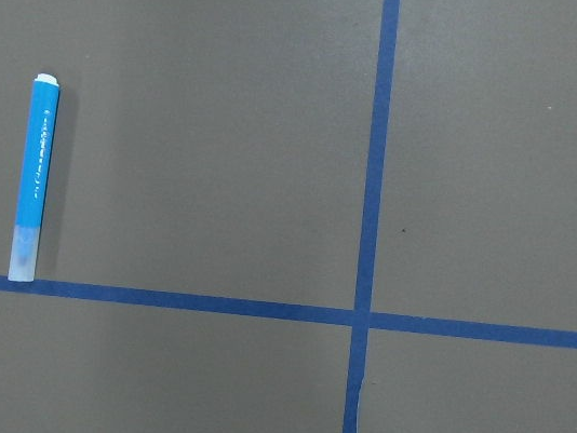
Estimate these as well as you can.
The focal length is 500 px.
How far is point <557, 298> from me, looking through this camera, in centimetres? 31 cm
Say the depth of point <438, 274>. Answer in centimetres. 31 cm
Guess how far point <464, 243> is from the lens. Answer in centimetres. 31 cm
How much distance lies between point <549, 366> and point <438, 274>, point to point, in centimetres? 9 cm
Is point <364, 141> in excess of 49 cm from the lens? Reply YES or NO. NO
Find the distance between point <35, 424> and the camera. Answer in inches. 12 in
